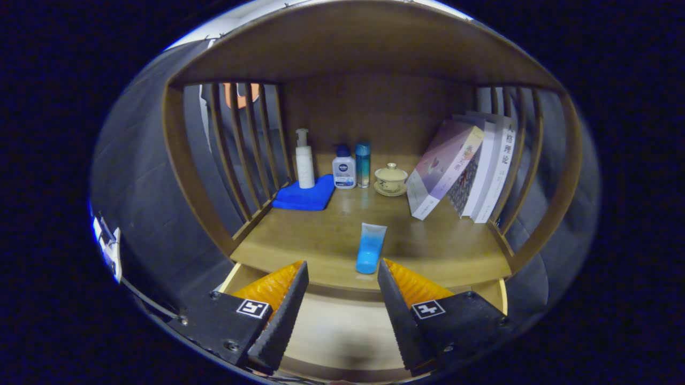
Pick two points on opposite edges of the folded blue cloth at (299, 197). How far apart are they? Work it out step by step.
Actual size ≈ 15.6 cm
Edge pixels: (272, 204), (333, 190)
Apparent size = √((333 - 272)² + (204 - 190)²) = 63 px
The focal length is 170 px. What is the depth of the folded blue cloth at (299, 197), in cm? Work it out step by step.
Depth = focal length · actual size / apparent size = 170 · 15.6 / 63 = 42.1 cm
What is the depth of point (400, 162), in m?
0.441
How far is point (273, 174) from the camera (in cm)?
42.4
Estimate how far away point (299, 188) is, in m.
0.440
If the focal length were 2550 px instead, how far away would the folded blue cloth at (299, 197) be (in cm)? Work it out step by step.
Depth = focal length · actual size / apparent size = 2550 · 15.6 / 63 = 631.4 cm
